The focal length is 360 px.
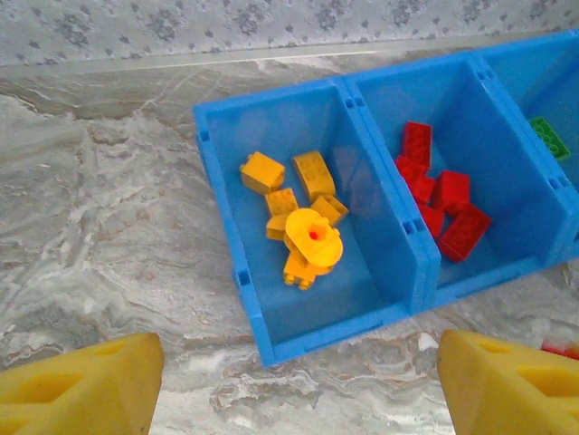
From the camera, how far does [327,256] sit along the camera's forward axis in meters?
0.331

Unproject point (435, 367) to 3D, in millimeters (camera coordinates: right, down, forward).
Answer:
(146, 153, 362)

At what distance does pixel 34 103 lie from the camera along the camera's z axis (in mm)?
453

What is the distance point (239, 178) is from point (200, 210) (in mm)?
60

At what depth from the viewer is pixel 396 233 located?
30.9 cm

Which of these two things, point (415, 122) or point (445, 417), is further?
point (415, 122)

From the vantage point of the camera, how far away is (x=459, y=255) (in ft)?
1.268

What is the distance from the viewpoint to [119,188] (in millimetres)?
416

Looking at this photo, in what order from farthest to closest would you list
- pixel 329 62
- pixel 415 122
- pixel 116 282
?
1. pixel 329 62
2. pixel 415 122
3. pixel 116 282

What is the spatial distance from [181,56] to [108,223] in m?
0.268

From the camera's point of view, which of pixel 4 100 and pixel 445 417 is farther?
pixel 4 100

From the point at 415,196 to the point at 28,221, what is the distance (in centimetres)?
43.9

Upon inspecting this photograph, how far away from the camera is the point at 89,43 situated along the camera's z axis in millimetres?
484

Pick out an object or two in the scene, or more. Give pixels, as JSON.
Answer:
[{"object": "gear-like ring", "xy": [314, 237]}]

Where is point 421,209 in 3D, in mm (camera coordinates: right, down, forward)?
(145, -9, 405)

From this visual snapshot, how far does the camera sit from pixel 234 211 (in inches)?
16.14

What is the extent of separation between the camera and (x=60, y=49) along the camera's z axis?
1.592 feet

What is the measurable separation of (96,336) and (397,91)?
407 millimetres
